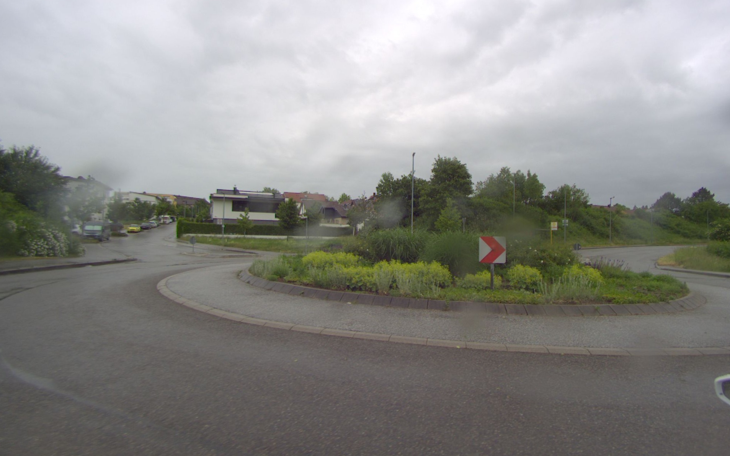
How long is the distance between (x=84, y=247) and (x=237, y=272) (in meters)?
19.5

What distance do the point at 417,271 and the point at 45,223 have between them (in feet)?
69.0

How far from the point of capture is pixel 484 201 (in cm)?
4999

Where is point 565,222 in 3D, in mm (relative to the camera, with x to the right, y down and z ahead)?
(34966, -935, 65426)

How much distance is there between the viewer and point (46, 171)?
30.1 meters

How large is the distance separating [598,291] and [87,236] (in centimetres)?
5141

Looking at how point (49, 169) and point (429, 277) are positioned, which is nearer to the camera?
point (429, 277)

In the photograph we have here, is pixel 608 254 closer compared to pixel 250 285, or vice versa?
pixel 250 285

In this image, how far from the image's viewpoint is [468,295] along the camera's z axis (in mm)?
6927

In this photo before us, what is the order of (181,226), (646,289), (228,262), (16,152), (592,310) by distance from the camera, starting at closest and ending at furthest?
(592,310) < (646,289) < (228,262) < (16,152) < (181,226)

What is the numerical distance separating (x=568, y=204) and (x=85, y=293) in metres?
77.8

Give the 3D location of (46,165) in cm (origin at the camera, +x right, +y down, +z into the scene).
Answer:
(-2684, -504, 3202)

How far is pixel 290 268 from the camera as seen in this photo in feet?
31.6

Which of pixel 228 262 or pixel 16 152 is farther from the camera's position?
pixel 16 152

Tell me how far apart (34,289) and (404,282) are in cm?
795

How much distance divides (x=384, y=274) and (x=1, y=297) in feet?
24.6

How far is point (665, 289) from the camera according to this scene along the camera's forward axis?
8637mm

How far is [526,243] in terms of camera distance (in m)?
10.6

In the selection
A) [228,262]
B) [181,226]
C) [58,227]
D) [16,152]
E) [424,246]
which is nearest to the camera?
[424,246]

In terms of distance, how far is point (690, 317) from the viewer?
20.1 feet

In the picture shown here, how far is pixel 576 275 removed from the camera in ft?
24.4

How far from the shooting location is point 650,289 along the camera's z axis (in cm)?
816

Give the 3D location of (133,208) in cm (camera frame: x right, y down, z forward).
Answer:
(-4623, -375, 7579)
